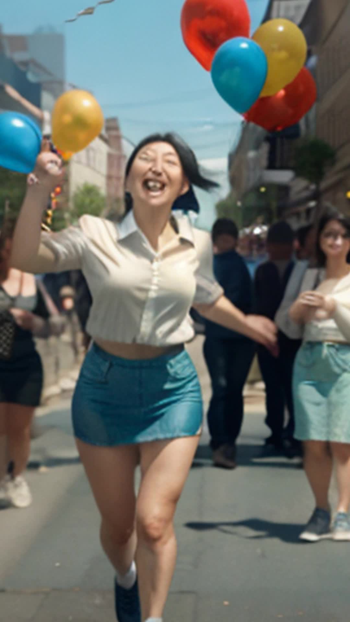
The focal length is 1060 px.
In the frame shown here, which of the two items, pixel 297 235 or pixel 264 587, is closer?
pixel 264 587

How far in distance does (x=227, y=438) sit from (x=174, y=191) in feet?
12.9

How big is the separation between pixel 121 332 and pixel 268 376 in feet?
14.4

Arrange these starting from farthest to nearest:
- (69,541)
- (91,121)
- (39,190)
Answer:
1. (69,541)
2. (91,121)
3. (39,190)

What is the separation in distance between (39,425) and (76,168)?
2.91 m

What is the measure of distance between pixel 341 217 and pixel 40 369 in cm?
191

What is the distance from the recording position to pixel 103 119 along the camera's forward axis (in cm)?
399

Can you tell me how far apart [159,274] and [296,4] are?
301 centimetres

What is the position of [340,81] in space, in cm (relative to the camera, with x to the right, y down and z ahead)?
(103, -143, 663)

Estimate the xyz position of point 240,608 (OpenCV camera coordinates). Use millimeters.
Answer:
(252, 1140, 4074)

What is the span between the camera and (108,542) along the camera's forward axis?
11.8ft

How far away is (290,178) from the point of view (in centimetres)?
693

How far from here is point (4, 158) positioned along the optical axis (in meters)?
3.50

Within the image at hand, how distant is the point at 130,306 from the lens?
338cm

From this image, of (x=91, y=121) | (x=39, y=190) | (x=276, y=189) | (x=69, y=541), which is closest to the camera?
(x=39, y=190)

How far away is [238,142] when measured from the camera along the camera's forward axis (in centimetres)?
518

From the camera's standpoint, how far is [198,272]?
12.0 feet

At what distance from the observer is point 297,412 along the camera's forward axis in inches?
210

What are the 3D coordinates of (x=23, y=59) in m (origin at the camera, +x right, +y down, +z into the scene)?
(-0.94, -1.55, 6.57)

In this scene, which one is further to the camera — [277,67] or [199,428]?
[277,67]

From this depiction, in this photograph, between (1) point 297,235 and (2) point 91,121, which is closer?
(2) point 91,121

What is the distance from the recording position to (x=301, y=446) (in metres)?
7.56

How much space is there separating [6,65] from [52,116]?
2894 millimetres
